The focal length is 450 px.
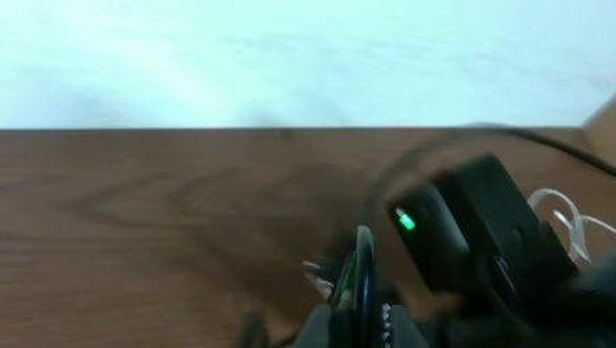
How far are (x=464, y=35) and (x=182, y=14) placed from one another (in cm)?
35.0

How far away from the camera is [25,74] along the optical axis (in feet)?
1.533

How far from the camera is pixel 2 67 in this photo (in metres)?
0.454

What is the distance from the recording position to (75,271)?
0.453 metres

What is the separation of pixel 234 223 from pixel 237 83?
0.538 feet

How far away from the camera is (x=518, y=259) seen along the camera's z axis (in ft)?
0.679

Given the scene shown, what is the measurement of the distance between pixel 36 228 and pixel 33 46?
0.562ft

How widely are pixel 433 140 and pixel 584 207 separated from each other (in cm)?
30.1

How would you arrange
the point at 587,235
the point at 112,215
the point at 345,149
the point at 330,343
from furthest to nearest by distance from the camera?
the point at 587,235 → the point at 345,149 → the point at 112,215 → the point at 330,343

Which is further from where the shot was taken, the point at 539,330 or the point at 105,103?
the point at 105,103

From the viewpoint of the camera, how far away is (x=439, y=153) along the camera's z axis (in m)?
0.700

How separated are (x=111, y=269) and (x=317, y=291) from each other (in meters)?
0.209

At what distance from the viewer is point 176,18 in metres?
0.454

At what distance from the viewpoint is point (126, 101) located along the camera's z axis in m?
0.526

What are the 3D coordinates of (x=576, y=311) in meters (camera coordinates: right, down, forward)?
(0.109, 0.056, 0.171)

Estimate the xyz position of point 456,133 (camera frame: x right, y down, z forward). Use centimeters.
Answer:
(25.3, -6.8, 74.3)

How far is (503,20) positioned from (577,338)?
0.509 meters

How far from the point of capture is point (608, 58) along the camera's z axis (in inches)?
27.64

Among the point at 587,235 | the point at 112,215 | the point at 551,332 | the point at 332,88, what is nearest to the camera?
the point at 551,332

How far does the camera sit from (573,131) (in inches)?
33.91

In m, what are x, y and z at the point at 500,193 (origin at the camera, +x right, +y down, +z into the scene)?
(0.098, 0.010, 0.219)

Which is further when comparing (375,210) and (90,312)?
(375,210)

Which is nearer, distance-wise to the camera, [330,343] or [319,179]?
[330,343]
